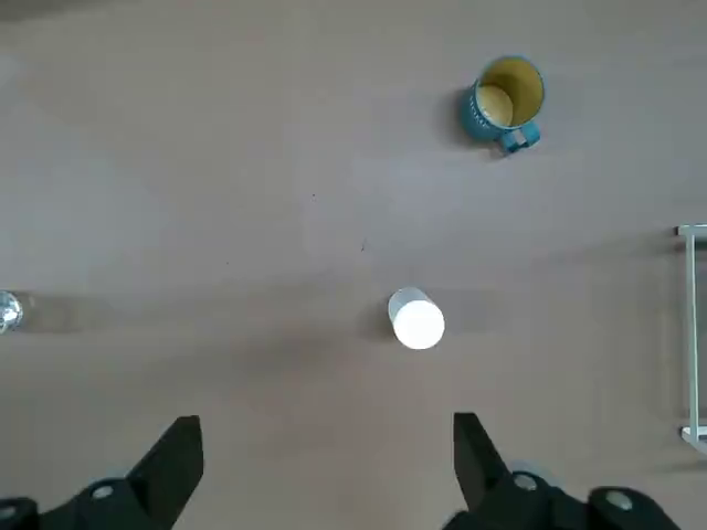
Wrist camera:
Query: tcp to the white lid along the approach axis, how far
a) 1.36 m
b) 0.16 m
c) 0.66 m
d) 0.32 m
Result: d)
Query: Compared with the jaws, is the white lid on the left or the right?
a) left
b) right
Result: b)
